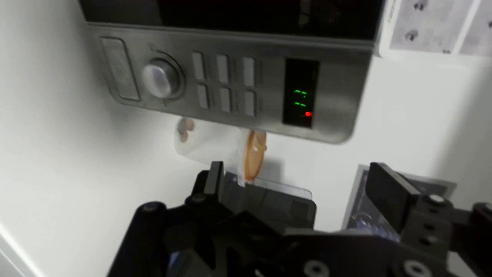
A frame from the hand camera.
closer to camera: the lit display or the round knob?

The lit display is nearer.

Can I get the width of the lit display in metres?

Maybe 0.022 m.

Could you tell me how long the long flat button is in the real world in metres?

0.057 m end to end.

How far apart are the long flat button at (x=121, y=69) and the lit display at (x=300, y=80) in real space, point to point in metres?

Roughly 0.161 m in a straight line.

